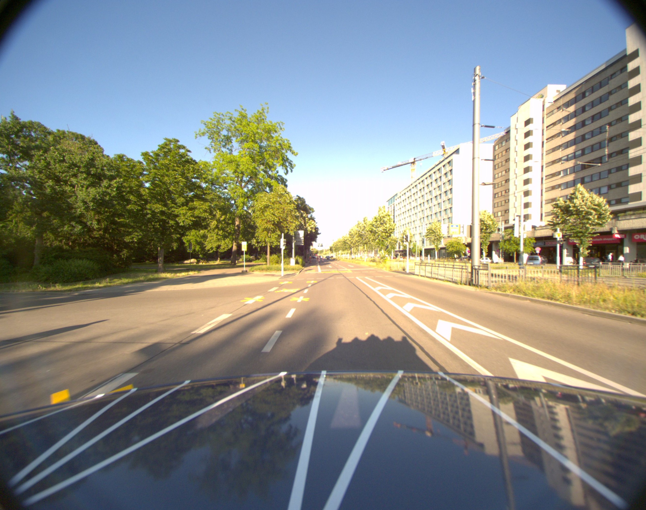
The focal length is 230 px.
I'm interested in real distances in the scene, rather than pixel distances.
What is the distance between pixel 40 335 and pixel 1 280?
15.0m

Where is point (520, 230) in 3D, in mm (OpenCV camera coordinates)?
(10381, -1452, 12036)

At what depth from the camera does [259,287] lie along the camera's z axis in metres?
12.6

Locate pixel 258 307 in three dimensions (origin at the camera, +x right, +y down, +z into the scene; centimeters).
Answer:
(-217, 163, 745)

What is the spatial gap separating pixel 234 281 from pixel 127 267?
1747 centimetres

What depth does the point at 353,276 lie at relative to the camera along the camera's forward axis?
1744 centimetres

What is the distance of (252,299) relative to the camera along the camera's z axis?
8653 mm

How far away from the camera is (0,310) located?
7.66 m

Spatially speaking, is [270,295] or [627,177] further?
[627,177]

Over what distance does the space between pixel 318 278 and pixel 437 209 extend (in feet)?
233

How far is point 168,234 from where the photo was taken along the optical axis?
799 inches

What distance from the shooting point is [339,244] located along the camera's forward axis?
67.4 meters

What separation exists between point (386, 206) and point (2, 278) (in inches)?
1209

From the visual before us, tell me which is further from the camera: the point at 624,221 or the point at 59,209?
the point at 624,221

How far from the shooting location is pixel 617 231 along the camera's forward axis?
29334 mm

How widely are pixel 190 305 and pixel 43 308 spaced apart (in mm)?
4919

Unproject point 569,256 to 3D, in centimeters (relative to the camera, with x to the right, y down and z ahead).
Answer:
(3957, -19, 3658)

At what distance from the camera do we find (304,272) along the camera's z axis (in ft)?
75.3

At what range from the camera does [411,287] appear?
11.1 metres

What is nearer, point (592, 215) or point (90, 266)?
point (90, 266)

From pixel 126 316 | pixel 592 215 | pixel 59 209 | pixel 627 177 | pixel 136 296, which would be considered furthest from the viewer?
pixel 627 177

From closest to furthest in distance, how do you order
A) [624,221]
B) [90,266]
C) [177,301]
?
[177,301] → [90,266] → [624,221]

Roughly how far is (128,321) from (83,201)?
12889mm
